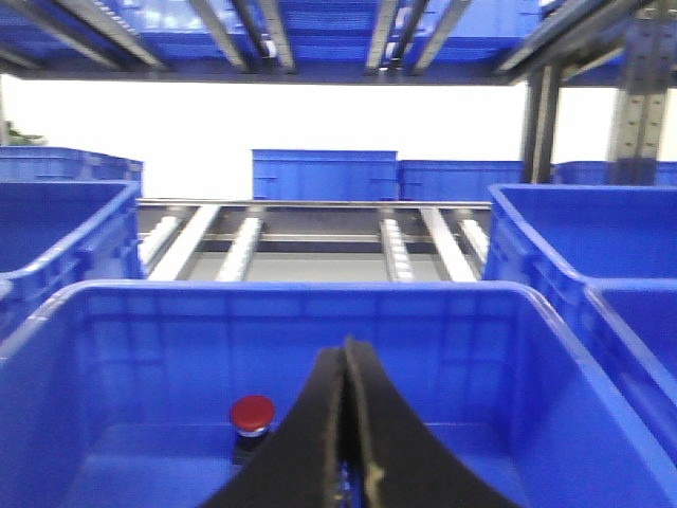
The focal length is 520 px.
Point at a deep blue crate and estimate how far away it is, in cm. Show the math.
Position in the image: (311, 175)
Opposite edges: (254, 174), (395, 176)
Apparent span = sqrt((395 - 254)^2 + (176 - 174)^2) = 141 px
True span ≈ 34.4 cm
Distance from the camera = focal length * true span / apparent span = 520 * 34.4 / 141 = 126.9 cm
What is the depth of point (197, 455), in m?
0.472
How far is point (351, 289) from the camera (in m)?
0.451
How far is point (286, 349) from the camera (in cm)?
47.4
